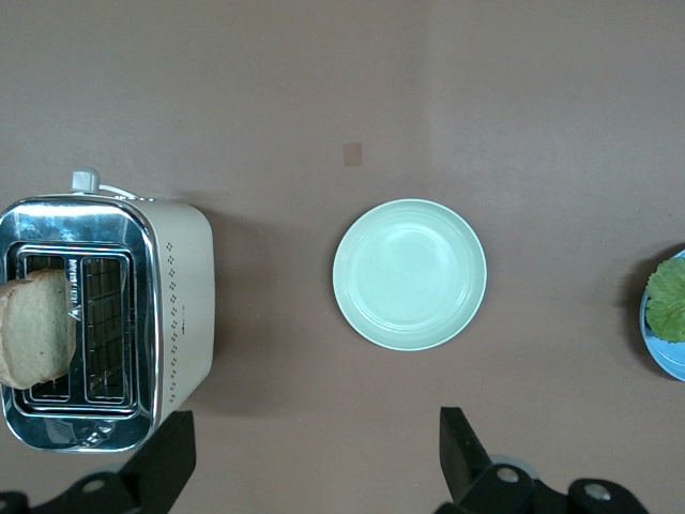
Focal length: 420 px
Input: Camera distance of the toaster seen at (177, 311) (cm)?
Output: 42.3 cm
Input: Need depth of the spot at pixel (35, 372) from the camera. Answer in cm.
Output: 37.3 cm
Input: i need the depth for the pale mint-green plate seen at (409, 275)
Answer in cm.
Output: 55.2 cm
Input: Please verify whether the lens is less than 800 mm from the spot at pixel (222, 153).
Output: Yes
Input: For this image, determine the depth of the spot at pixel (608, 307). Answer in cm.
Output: 56.5 cm
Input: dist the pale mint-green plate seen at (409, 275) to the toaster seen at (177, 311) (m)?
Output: 0.289 m
